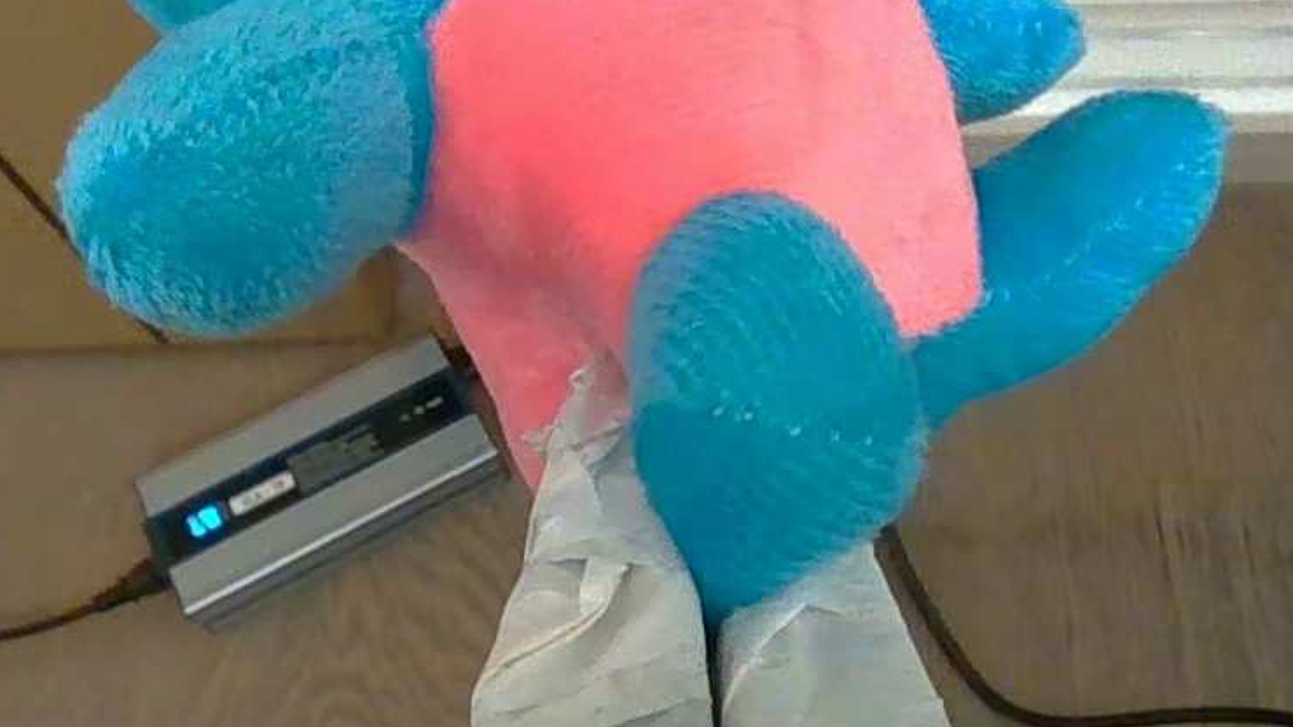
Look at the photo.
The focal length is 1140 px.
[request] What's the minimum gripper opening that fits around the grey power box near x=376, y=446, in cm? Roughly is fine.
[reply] 10 cm
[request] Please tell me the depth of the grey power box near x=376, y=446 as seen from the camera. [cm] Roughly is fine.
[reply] 70 cm
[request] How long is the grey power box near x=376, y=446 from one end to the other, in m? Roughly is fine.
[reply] 0.21 m
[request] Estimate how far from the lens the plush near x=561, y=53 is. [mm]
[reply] 127 mm
